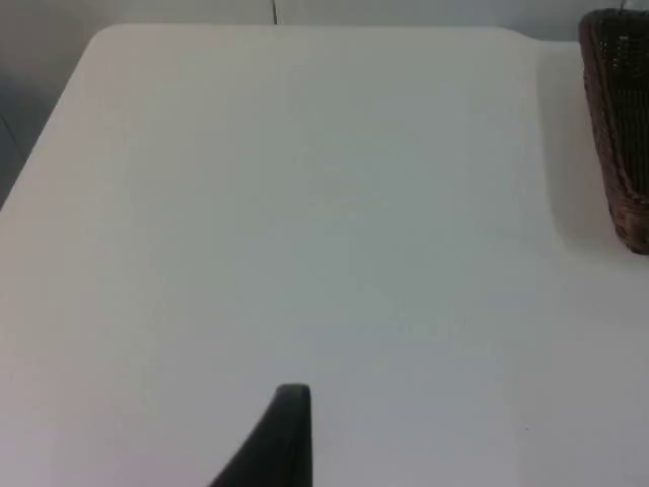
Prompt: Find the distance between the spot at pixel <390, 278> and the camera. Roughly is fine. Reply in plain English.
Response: The picture puts the spot at pixel <390, 278> at a depth of 498 millimeters.

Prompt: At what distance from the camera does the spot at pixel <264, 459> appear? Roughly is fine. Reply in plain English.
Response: Along the camera's viewing axis, the spot at pixel <264, 459> is 87 millimeters out.

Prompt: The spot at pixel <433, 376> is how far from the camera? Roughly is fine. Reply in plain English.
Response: Measured from the camera, the spot at pixel <433, 376> is 440 millimeters away.

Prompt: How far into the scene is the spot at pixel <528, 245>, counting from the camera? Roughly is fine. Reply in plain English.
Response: The spot at pixel <528, 245> has a depth from the camera of 519 millimeters.

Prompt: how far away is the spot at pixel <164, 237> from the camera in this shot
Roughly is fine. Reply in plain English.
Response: The spot at pixel <164, 237> lies at roughly 528 millimeters from the camera.

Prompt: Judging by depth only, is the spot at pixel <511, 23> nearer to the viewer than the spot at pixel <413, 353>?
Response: No.

